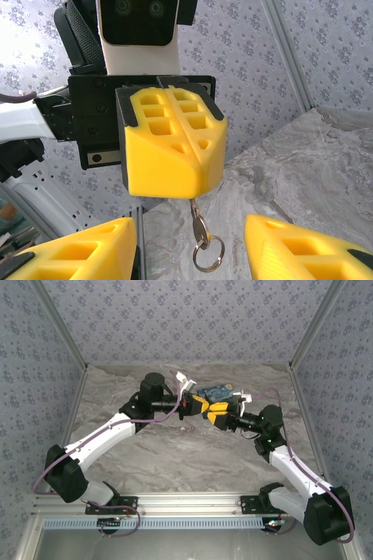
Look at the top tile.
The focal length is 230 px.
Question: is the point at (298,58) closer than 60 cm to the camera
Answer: No.

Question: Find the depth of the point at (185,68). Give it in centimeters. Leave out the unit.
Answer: 75.0

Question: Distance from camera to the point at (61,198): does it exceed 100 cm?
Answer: No.

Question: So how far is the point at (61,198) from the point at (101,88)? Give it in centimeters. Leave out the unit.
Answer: 38.0

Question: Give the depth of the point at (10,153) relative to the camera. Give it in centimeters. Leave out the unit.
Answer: 38.7

